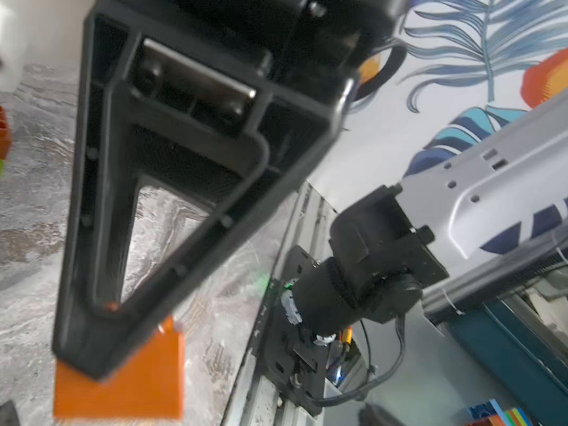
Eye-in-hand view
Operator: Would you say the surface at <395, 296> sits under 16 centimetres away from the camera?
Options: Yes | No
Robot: No
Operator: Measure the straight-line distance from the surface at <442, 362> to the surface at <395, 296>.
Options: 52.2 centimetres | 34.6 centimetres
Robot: 34.6 centimetres
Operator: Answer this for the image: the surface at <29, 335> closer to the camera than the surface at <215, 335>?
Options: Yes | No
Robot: Yes
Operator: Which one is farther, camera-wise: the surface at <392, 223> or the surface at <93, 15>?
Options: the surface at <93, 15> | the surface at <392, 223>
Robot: the surface at <392, 223>
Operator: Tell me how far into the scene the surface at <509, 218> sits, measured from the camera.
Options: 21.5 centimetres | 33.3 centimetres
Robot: 33.3 centimetres
